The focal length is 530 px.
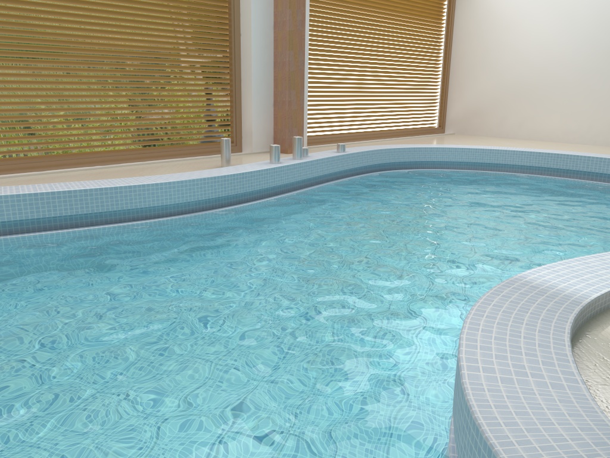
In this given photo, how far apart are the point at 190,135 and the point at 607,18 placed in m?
6.95

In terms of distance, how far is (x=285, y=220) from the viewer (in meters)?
4.70

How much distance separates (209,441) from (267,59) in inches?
237

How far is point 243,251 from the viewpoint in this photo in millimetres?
3801

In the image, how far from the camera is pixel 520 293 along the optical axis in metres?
2.20

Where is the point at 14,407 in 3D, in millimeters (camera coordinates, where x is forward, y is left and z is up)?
(1939, 1066, -653)

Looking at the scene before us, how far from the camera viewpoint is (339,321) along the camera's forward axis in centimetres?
269

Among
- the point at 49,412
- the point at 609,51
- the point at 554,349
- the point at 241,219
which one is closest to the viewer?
the point at 554,349

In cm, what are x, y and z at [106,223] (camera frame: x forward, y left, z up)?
(447, 168, 4)

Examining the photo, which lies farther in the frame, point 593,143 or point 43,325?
point 593,143

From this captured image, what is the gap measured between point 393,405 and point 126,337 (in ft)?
4.21

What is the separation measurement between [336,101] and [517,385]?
777 centimetres

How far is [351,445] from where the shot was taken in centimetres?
176

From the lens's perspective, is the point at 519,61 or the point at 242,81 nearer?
the point at 242,81

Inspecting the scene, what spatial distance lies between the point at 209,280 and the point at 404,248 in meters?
1.51

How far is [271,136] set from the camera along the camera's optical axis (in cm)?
733

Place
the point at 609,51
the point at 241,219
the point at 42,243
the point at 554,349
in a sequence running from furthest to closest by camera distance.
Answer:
the point at 609,51, the point at 241,219, the point at 42,243, the point at 554,349

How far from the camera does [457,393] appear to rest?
1.62m

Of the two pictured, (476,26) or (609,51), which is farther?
(476,26)

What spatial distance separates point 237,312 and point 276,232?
1573 mm

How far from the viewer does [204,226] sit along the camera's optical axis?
4.44m

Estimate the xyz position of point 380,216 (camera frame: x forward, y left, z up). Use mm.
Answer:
(4887, -697, 113)

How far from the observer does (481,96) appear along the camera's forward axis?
10.3m
